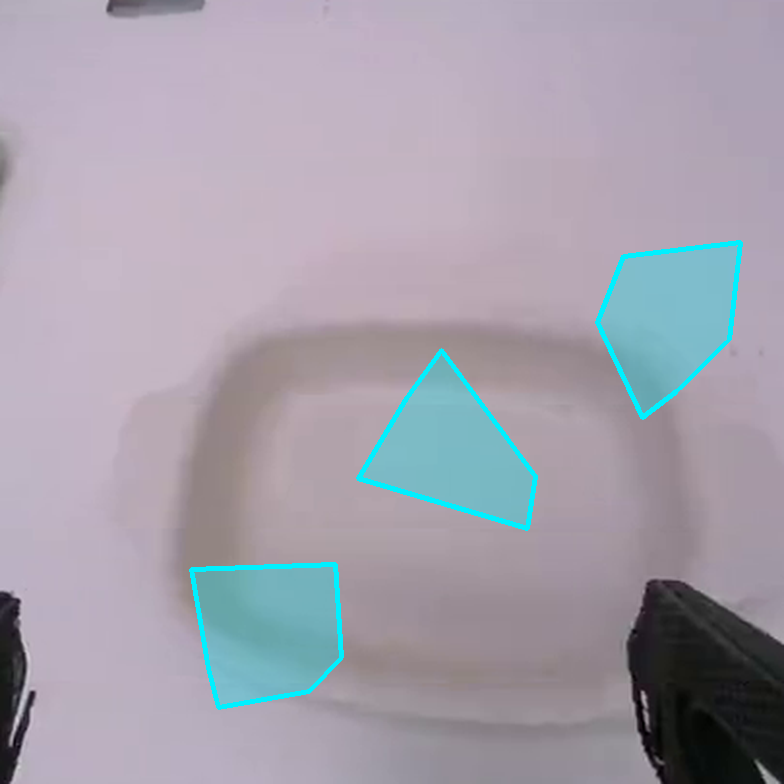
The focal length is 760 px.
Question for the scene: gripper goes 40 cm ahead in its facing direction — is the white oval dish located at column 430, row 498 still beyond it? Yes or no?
no
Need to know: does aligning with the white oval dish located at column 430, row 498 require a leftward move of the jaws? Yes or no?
no
